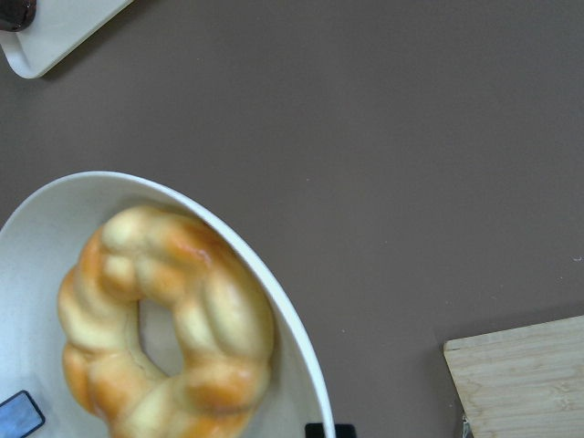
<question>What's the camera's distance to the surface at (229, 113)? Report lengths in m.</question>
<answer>From where the picture was taken, the surface at (229, 113) is about 0.387 metres away.</answer>
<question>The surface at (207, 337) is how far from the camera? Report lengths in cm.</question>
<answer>The estimated depth of the surface at (207, 337) from the camera is 16.8 centimetres.</answer>
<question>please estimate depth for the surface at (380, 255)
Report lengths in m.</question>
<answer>The range from the camera to the surface at (380, 255) is 0.358 metres.</answer>
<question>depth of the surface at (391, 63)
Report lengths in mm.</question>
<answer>The camera sees the surface at (391, 63) at a depth of 327 millimetres.</answer>
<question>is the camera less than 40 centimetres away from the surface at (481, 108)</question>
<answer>yes</answer>
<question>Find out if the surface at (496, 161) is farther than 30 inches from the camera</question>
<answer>no</answer>
